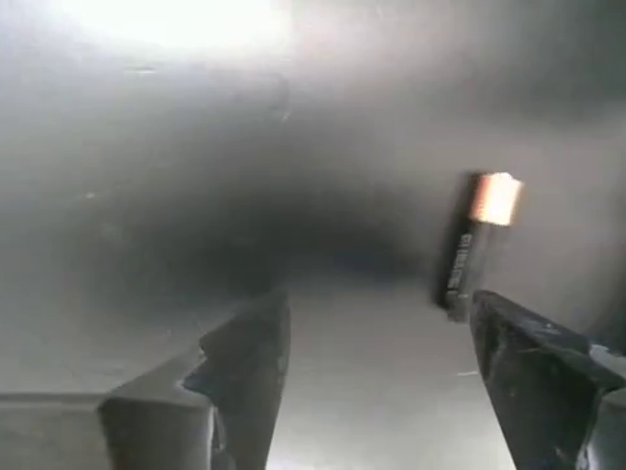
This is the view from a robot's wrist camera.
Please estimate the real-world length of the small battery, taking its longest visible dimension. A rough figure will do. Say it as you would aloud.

Five centimetres

